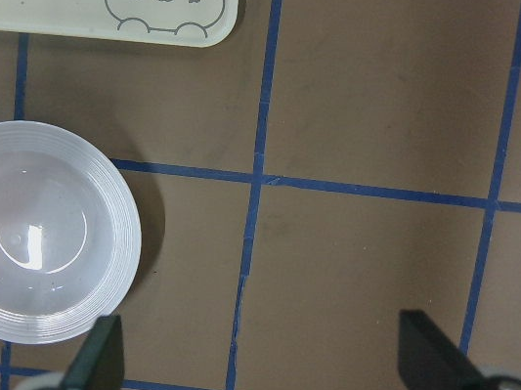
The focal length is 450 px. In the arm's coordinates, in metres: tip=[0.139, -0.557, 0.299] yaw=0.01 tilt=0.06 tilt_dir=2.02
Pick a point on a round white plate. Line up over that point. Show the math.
Round white plate: at (44, 207)
Where the gripper would land: (244, 198)
Offset right in the image ≈ -0.204 m
Offset up in the image ≈ -0.005 m
Image right, in the arm's axes = (cos(yaw), sin(yaw)) = (cos(0.01), sin(0.01)) = (1.000, 0.010)
Image up, in the arm's axes = (-sin(yaw), cos(yaw)) = (-0.010, 1.000)
Move = offset right × image right + offset up × image up = -0.204 × (1.000, 0.010) + (-0.005) × (-0.010, 1.000) = (-0.204, -0.007) m
Goal = tip + move = (0.139, -0.557) + (-0.204, -0.007) = (-0.065, -0.564) m
Distance to move = √((-0.204)² + (-0.007)²) = 0.204 m
Lined up already (within 0.02 m)? 0.204 ≥ 0.02, so no
